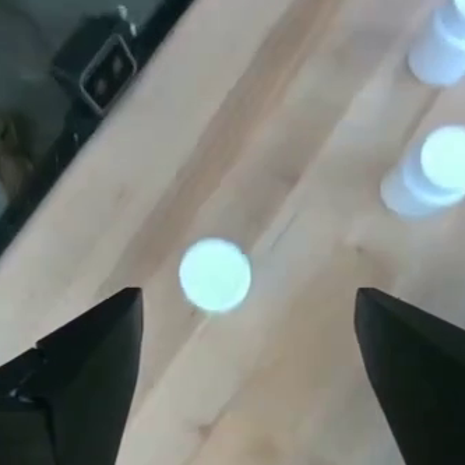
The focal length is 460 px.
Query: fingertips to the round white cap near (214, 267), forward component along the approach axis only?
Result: approx. 120 millimetres
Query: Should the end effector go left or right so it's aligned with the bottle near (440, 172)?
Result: right
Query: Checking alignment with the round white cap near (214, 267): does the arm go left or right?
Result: left
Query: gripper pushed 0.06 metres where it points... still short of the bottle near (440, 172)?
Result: yep
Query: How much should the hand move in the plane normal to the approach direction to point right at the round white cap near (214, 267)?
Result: left: 12 millimetres, down: 42 millimetres
